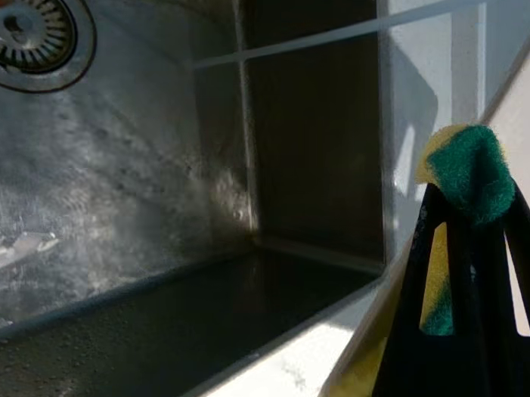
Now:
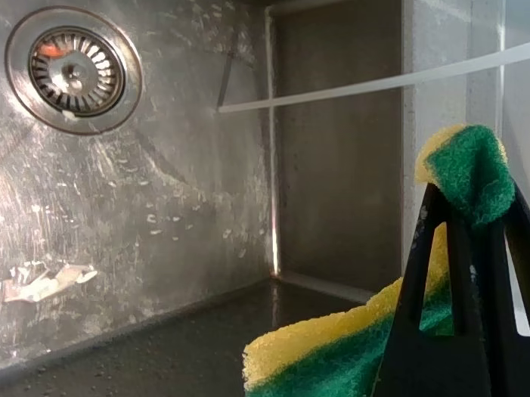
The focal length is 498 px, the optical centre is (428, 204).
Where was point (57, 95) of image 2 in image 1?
[0, 49]
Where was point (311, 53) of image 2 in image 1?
[281, 3]
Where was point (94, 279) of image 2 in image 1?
[57, 247]
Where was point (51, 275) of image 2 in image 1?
[8, 244]
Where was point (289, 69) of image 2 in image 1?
[259, 22]
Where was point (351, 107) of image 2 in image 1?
[326, 60]
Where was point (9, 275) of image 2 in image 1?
out of view
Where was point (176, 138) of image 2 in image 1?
[139, 96]
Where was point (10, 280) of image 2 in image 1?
out of view
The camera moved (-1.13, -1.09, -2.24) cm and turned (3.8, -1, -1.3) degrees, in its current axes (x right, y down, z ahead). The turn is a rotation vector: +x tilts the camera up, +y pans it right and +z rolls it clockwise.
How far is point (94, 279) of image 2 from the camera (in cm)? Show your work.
Match in image 1: (57, 247)
Lens distortion: small
Without the rotation = (57, 247) rotated by (-3.8, 1, 1.3) degrees = (66, 271)
Disparity in x = 66 - 94 = -28 px
Pixels from centre = 66 - 428 = -362 px
Depth = (focal length · move right - pixels from centre · move ahead) / disparity = (498 · (-1.13) - (-362) · (-2.24)) / (-28) = (-562.74 - 810.88) / (-28) = -1373.62 / (-28) = 49.1 cm
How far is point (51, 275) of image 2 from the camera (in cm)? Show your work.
Match in image 1: (8, 244)
Lens distortion: too large to triangulate
Estimated depth ≈ 45.8 cm
